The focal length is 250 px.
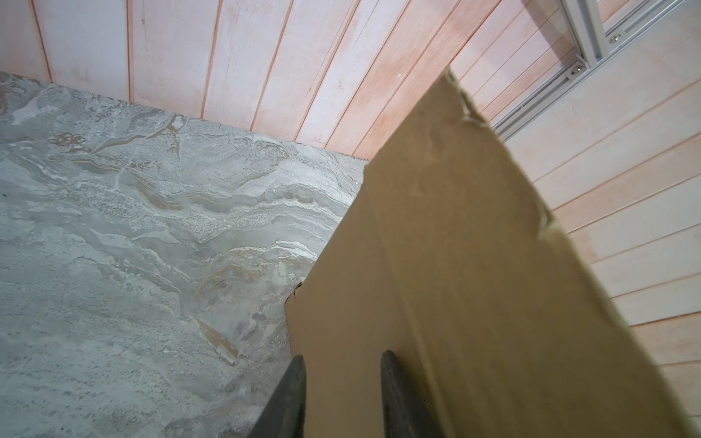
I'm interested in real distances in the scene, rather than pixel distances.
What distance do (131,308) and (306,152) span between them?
1.036ft

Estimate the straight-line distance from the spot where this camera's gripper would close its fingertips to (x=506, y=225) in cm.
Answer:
7.3

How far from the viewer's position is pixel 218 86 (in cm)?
32.7

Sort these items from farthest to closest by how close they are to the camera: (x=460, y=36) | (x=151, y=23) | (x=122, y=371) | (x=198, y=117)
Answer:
(x=460, y=36)
(x=198, y=117)
(x=151, y=23)
(x=122, y=371)

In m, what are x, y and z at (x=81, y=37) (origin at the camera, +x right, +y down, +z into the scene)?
(-0.262, -0.177, 0.246)

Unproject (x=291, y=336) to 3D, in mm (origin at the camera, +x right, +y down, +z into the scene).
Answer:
(-50, 101, 240)

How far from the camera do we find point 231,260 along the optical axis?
27.4 cm

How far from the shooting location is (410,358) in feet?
0.293

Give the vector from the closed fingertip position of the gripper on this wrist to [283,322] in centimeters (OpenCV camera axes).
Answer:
(-6.5, 4.9, 17.7)

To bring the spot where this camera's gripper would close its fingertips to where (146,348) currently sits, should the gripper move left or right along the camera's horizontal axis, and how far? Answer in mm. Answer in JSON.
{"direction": "left", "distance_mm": 160}

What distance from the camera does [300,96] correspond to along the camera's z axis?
378mm

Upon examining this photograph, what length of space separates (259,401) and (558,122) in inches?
28.75

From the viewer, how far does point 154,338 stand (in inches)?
8.13

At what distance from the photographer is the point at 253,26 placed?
28.8cm

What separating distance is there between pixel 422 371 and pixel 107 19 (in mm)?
386

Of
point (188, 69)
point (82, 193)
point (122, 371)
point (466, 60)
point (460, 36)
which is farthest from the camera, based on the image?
point (466, 60)

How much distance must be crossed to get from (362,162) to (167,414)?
0.459 meters

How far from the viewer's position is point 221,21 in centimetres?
27.4

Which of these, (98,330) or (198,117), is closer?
(98,330)

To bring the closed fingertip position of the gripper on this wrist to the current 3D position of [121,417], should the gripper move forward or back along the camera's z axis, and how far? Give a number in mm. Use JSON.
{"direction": "forward", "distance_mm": 81}

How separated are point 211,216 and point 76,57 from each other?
0.655ft

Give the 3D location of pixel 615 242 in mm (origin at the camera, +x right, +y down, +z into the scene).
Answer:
(535, 30, 482)

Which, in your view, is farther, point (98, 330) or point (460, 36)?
point (460, 36)

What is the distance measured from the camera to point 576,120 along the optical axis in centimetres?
51.9

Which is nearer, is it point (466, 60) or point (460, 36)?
point (460, 36)

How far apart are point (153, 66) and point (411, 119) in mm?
340

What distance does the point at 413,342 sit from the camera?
0.089 m
